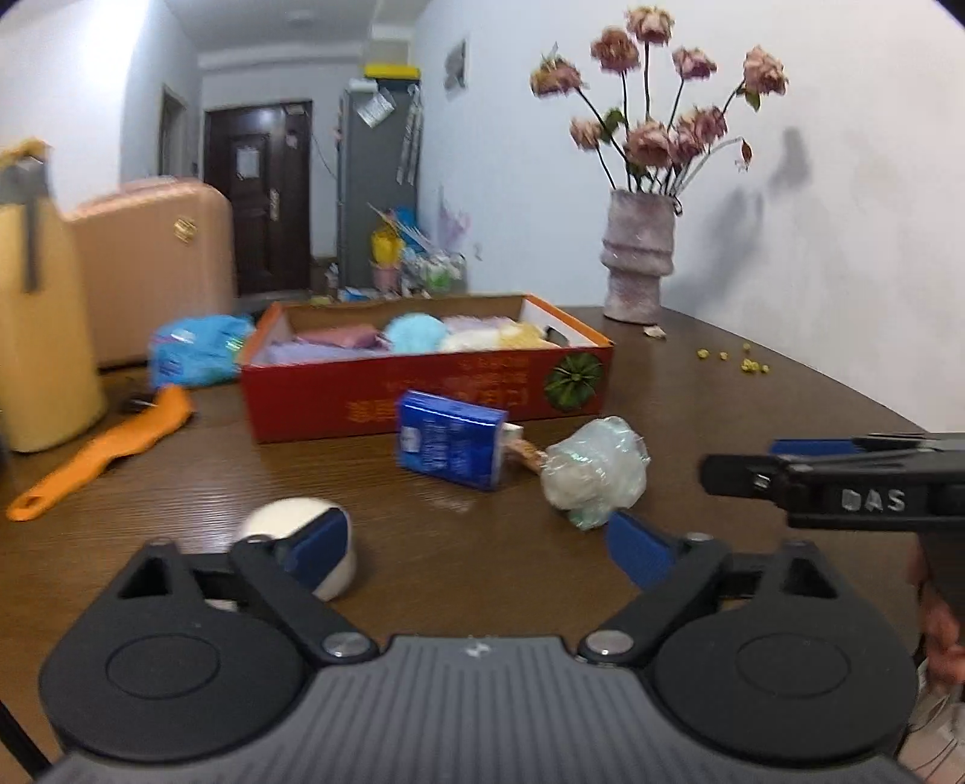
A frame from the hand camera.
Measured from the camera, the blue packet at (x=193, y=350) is 17in away.
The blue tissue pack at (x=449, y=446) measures 3in across.
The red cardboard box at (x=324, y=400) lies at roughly 14in from the camera.
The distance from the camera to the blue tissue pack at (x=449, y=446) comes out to 12in.
